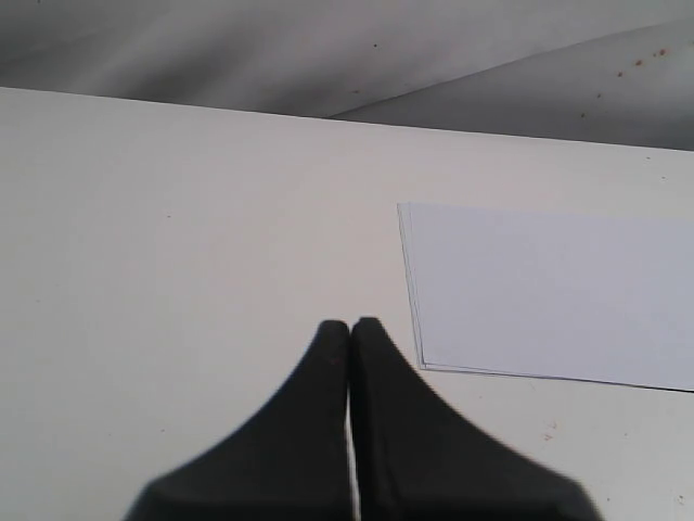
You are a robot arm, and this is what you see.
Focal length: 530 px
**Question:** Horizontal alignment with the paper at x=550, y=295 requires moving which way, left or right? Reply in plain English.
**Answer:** Relative to the end effector, the paper at x=550, y=295 falls on the right.

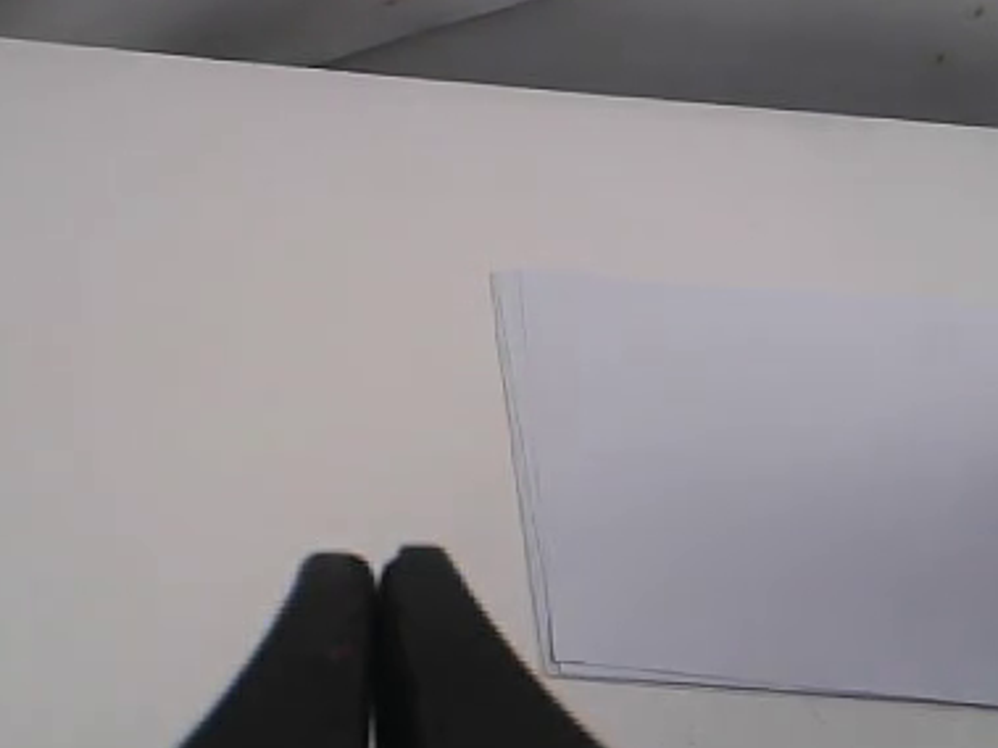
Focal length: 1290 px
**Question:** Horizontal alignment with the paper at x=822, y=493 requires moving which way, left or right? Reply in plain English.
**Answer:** Relative to the end effector, the paper at x=822, y=493 falls on the right.

